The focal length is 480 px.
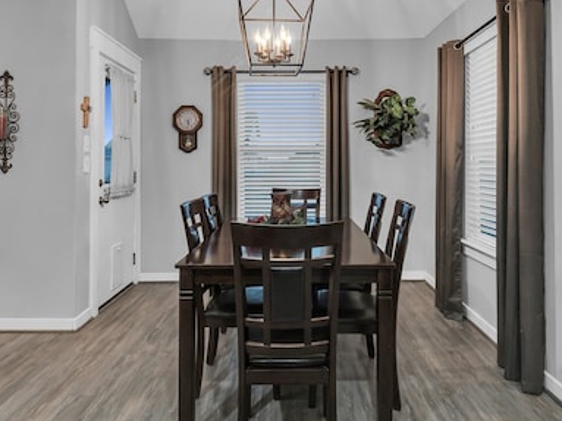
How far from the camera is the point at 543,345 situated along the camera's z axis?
260cm

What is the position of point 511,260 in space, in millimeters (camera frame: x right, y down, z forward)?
(1317, 282, 2717)

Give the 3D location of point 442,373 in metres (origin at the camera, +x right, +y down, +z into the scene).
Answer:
(0.96, 0.96, 2.89)

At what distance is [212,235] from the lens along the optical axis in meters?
3.01

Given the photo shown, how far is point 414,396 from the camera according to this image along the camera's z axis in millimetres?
2606

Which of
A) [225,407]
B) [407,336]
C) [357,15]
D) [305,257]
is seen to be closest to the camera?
[305,257]

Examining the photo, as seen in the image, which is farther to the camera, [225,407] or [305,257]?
[225,407]

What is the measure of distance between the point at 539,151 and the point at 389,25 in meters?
2.81

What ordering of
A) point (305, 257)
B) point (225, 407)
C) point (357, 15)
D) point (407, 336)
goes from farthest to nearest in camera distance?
point (357, 15) → point (407, 336) → point (225, 407) → point (305, 257)

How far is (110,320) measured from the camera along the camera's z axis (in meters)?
3.98

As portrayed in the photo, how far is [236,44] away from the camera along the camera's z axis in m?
5.02

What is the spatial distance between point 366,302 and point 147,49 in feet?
12.5

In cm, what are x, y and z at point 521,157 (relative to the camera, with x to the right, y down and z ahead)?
(133, -29, 259)

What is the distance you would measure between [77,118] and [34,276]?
3.96 feet

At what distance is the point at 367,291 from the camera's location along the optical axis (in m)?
2.87

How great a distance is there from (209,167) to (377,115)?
6.01 feet

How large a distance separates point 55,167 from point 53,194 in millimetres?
194

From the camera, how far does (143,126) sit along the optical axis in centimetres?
511

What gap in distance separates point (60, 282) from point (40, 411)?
130cm

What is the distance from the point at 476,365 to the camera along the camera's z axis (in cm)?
298

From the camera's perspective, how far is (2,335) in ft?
12.1

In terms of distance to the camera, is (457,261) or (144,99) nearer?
(457,261)
